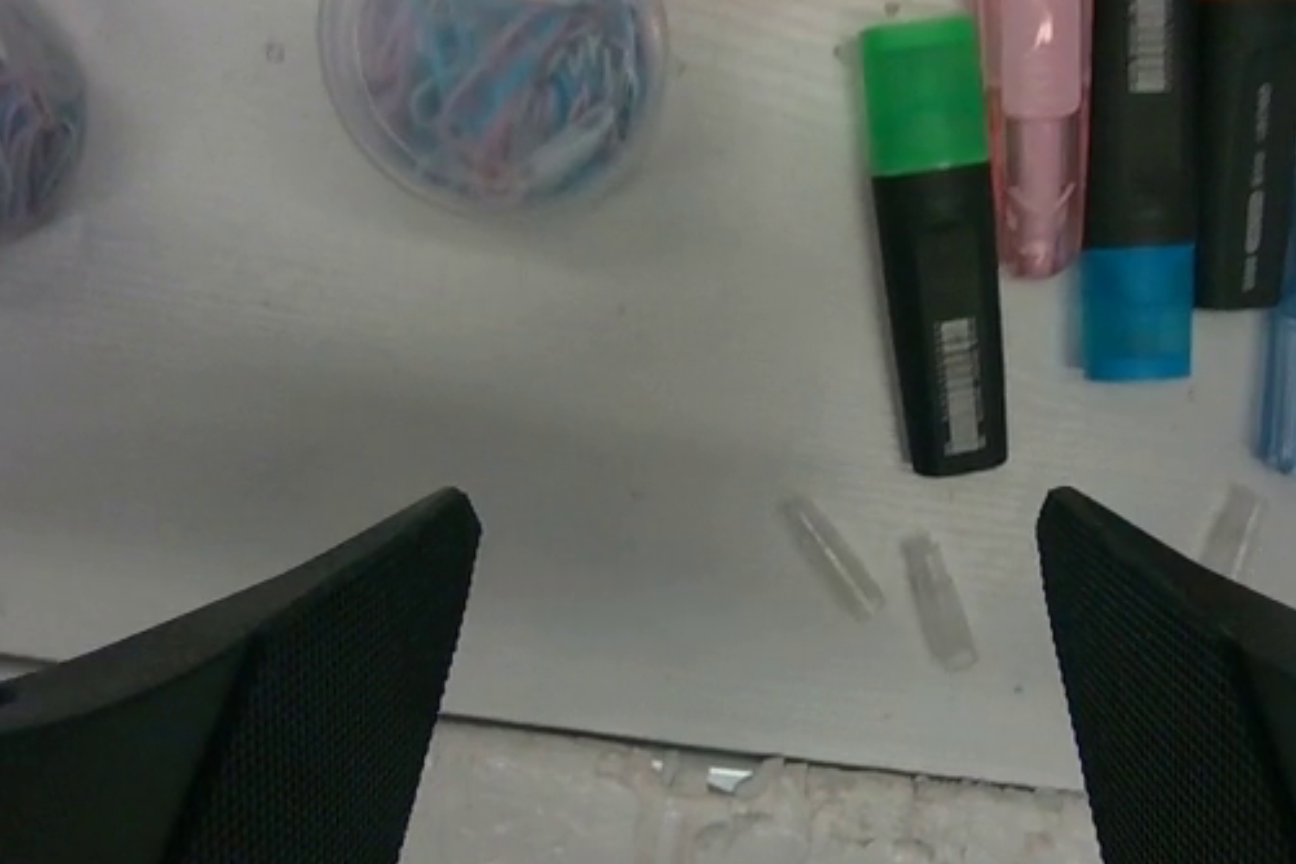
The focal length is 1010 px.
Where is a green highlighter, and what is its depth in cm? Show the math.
Pixel: (937, 265)
Opposite edges: (916, 21), (956, 475)
Span in the image = sqrt((956 - 916)^2 + (475 - 21)^2) = 456 px
True span: about 10.3 cm
Distance = focal length * true span / span in the image = 1010 * 10.3 / 456 = 22.8 cm
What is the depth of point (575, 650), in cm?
24.7
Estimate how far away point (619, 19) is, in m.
0.178
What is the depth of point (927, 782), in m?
0.264
